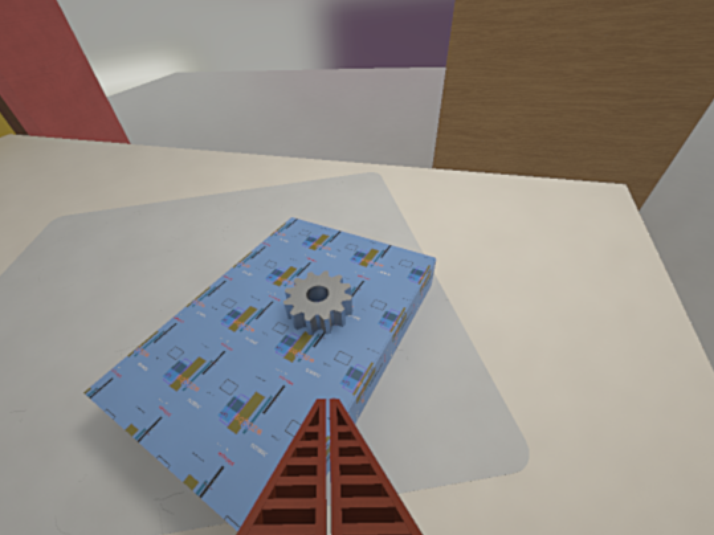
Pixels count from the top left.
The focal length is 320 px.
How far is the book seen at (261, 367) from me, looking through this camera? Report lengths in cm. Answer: 19.2cm
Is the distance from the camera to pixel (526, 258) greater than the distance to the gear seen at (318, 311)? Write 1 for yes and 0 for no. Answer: 1
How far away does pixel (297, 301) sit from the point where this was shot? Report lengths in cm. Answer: 21.2cm
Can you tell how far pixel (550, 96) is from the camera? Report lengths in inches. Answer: 47.3in
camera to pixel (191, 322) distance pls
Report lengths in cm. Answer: 22.0cm
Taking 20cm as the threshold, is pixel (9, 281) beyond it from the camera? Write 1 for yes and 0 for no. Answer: 1
